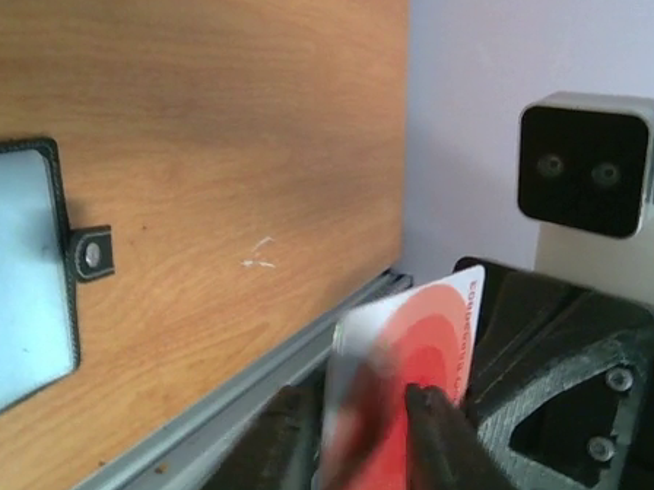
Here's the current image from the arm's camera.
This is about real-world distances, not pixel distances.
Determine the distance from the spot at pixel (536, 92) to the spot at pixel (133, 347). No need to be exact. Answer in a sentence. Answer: The spot at pixel (536, 92) and the spot at pixel (133, 347) are 59 centimeters apart.
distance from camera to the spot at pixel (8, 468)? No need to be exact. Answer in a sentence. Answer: The spot at pixel (8, 468) is at a depth of 24 centimeters.
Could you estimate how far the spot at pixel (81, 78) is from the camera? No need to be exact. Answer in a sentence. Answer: In this image, the depth of the spot at pixel (81, 78) is roughly 25 centimeters.
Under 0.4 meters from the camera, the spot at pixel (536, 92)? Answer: No
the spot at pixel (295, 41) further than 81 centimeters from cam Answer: No
